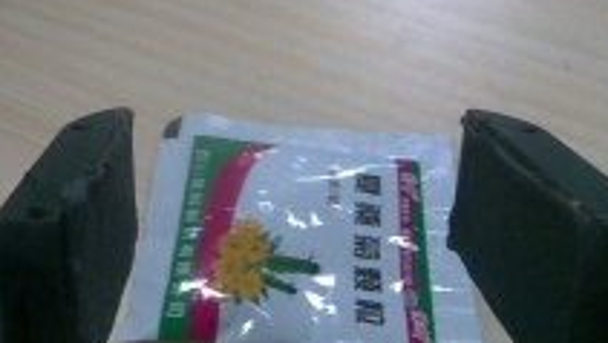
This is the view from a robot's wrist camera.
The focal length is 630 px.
How far into the scene is point (494,59), counting from the camera?
1) 21.2 cm
2) 14.6 cm
1) 21.2 cm

Where along the depth axis is point (90,318), counting from the camera?
1) 7.4 cm
2) 15.0 cm
3) 3.7 cm
4) 1.8 cm
1) 7.4 cm

Point (151,286) and point (73,93): distance?
1) 14.6 cm
2) 7.3 cm
2) 7.3 cm

